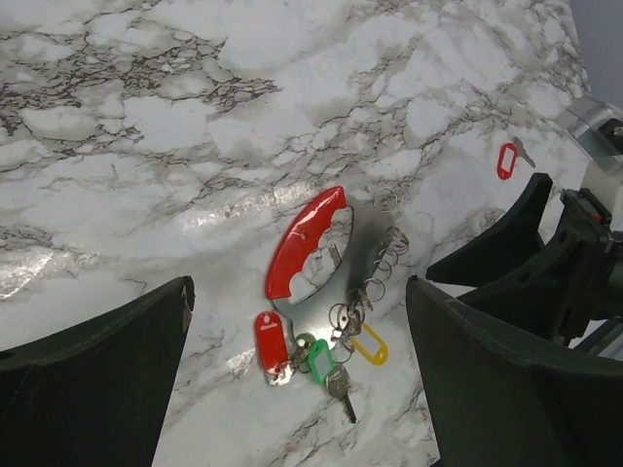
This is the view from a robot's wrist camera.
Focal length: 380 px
1. Printing this photo line by line beginning at the top, would the red curved grip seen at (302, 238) start printing later than the green tag seen at (321, 359)?
Options: yes | no
no
2. Rejecting the object shown lower in the frame, which of the green tag seen at (321, 359) or the red curved grip would be chosen?
Options: the red curved grip | the green tag
the red curved grip
